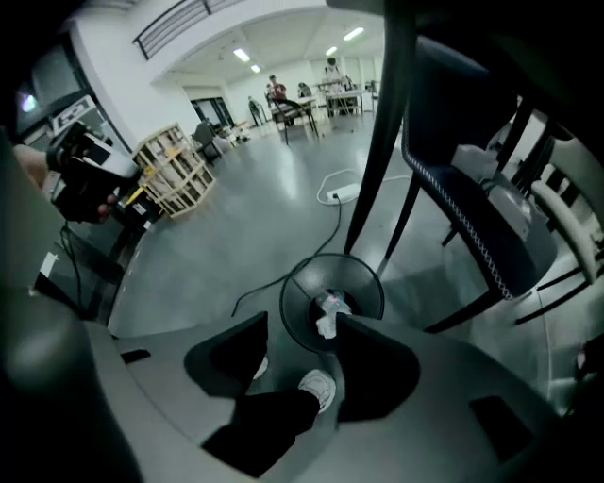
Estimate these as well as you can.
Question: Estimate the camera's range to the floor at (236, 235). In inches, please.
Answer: 35.5 inches

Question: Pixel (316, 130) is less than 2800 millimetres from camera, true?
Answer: Yes

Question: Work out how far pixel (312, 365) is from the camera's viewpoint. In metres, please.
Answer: 0.419 metres

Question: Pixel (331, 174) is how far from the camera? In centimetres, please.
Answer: 104.0 centimetres

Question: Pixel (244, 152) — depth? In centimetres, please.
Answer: 215.2 centimetres

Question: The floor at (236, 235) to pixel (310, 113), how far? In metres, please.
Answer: 1.943 metres

